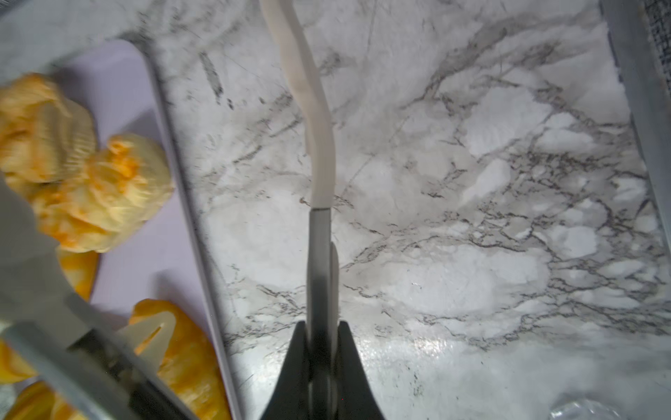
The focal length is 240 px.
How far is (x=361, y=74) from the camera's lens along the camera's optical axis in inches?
7.42

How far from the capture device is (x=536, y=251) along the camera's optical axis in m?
0.17

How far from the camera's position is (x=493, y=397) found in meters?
0.18

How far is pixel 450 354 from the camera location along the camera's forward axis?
186 millimetres

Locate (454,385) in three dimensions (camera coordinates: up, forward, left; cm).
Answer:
(-13.7, 18.7, -10.3)

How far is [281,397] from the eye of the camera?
5.8 centimetres

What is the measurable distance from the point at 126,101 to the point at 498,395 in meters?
0.40

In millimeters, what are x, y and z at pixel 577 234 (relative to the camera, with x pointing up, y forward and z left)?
(-22, 167, -180)

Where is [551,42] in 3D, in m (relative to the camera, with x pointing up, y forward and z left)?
(0.104, 0.164, -0.159)

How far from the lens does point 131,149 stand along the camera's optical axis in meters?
0.18

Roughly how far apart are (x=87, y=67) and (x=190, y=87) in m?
0.11

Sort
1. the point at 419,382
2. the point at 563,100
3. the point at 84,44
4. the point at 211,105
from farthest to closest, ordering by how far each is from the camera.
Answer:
the point at 84,44
the point at 211,105
the point at 419,382
the point at 563,100

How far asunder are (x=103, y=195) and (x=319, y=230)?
20.1 cm

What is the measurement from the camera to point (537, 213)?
6.71 inches

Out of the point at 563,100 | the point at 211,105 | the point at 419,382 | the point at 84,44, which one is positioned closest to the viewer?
the point at 563,100

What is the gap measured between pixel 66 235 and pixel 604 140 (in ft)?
1.36

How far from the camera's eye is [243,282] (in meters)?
0.22

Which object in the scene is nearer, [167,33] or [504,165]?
[504,165]

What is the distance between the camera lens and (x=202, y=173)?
0.22m

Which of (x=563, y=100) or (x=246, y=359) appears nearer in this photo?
(x=563, y=100)

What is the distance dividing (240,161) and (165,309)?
143 millimetres

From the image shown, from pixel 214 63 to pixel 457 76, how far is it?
20.5 cm

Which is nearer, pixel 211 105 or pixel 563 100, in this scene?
pixel 563 100
